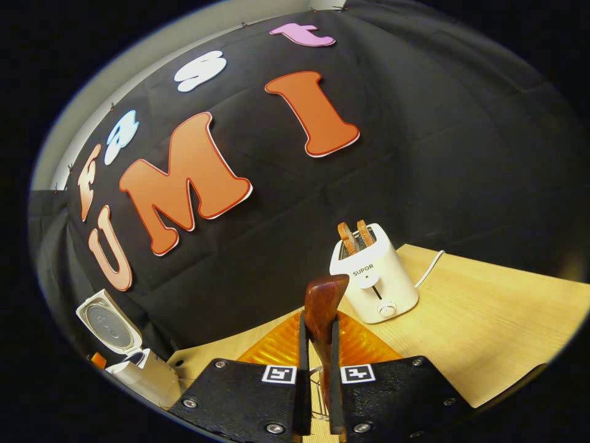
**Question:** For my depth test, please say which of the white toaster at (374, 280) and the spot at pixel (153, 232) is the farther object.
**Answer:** The spot at pixel (153, 232).

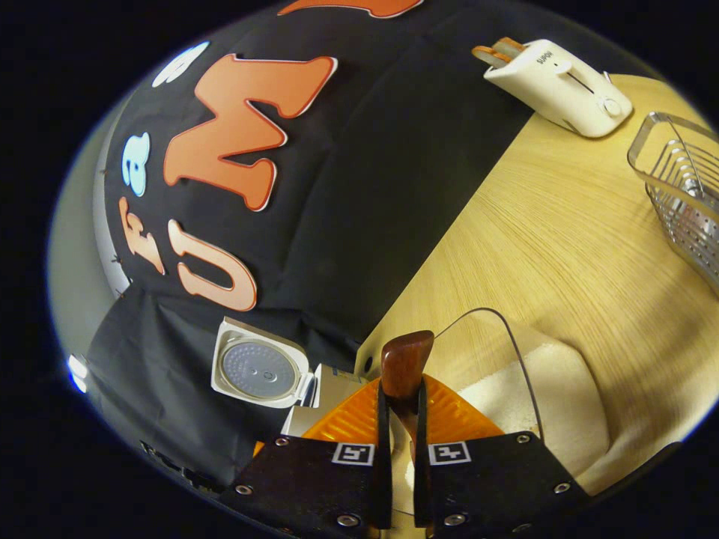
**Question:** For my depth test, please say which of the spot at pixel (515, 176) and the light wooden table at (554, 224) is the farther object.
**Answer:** The spot at pixel (515, 176).

